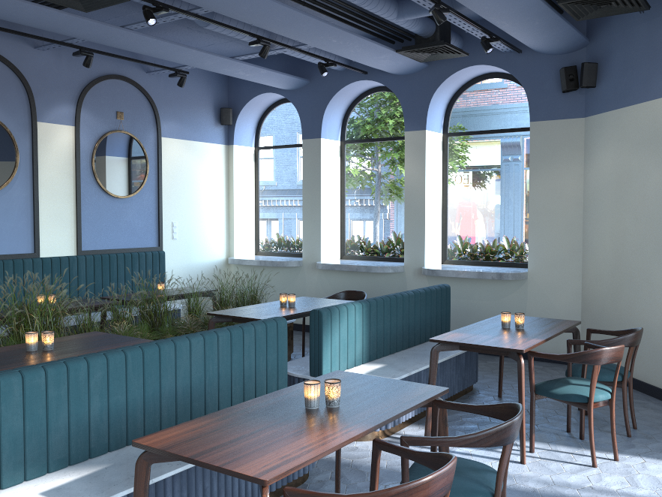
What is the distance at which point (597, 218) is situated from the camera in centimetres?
684

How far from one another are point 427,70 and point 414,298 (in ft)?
11.1

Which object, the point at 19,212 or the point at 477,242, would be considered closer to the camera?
the point at 19,212

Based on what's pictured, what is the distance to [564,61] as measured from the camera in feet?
23.5

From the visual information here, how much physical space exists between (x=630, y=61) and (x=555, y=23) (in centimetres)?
83

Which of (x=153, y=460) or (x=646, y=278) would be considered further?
(x=646, y=278)

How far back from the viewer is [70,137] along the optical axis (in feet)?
25.8

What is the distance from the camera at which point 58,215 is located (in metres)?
7.79

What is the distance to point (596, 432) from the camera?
5.02 m

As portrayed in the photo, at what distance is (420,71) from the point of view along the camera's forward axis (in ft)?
26.7

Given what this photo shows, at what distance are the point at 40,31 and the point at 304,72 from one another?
3328mm

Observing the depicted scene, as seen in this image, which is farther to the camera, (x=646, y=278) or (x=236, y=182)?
(x=236, y=182)

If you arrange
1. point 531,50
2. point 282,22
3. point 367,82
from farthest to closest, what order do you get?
point 367,82
point 531,50
point 282,22

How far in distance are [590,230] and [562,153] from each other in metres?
0.90

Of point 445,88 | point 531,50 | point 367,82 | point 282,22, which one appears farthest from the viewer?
point 367,82

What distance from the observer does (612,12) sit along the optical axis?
18.6 ft

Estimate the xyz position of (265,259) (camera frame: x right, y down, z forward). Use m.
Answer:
(-0.94, 0.16, 9.53)

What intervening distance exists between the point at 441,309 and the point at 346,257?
316 cm

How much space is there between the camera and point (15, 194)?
24.1 ft

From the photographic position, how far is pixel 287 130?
394 inches

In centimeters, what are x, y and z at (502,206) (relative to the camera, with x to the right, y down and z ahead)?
(211, -52, 814)

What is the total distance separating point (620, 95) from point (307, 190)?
425cm

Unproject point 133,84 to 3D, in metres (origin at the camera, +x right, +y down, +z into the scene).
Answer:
(-2.53, -2.10, 8.56)
